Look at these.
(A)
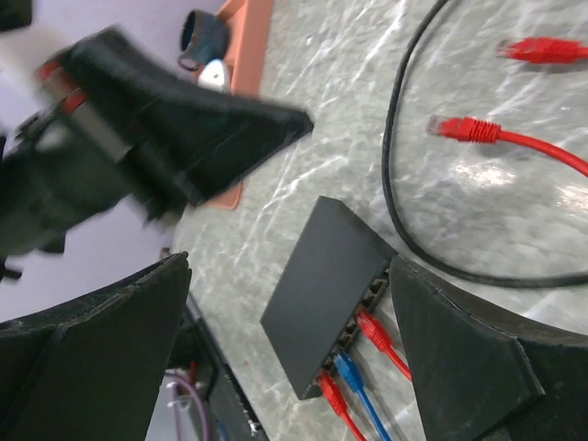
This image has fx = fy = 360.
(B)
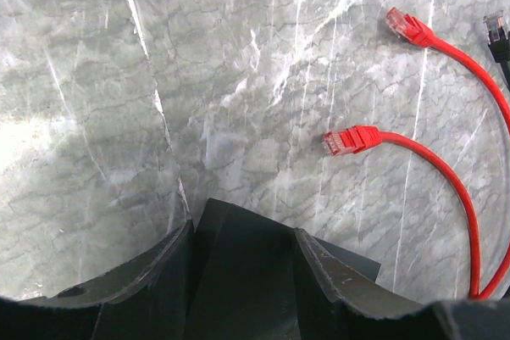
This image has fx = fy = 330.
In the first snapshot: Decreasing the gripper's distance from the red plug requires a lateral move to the right.
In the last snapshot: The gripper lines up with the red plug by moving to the right.
